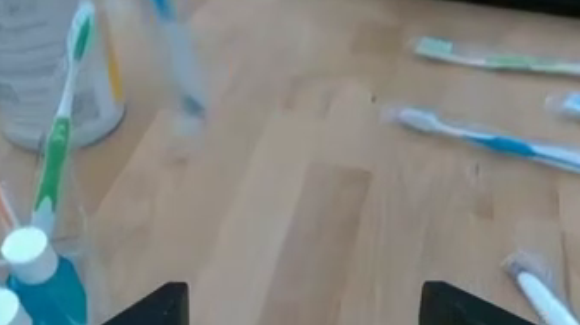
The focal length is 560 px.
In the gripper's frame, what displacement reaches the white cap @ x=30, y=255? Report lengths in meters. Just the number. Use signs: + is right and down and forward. [-0.117, 0.059, 0.146]
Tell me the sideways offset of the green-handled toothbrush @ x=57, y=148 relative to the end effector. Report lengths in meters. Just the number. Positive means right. -0.114
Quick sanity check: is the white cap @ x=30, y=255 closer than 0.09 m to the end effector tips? no
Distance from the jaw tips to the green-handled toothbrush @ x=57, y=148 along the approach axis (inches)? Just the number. 7.6
